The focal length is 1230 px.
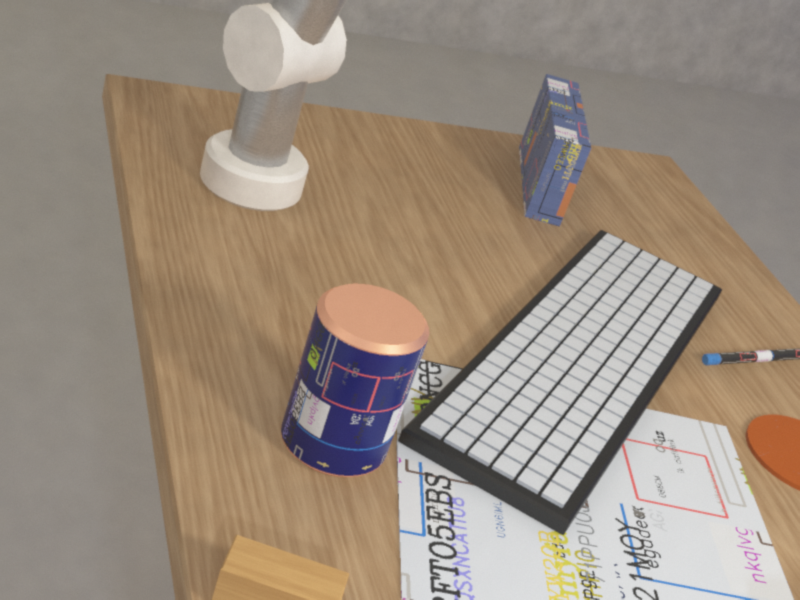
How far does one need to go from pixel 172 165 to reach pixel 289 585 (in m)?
0.524

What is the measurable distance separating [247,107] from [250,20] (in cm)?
7.8

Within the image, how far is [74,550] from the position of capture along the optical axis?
5.272ft

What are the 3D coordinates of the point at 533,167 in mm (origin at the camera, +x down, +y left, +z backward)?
(-133, -134, -1233)

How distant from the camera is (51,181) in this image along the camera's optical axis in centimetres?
235.6

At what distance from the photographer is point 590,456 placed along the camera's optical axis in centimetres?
87.6

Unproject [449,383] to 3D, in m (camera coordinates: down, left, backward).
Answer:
(0.062, -0.037, -0.909)

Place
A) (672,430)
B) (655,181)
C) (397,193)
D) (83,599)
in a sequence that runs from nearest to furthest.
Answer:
1. (672,430)
2. (397,193)
3. (655,181)
4. (83,599)

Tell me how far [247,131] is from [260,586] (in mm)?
486

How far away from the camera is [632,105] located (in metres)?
3.625

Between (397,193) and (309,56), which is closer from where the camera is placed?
(309,56)

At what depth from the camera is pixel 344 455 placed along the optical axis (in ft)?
2.607

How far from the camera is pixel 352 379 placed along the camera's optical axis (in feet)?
2.503

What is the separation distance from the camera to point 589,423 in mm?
915

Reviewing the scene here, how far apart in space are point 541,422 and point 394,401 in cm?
15.7

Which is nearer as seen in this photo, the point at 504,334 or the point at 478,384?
the point at 478,384

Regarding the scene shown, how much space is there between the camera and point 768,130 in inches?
148.84
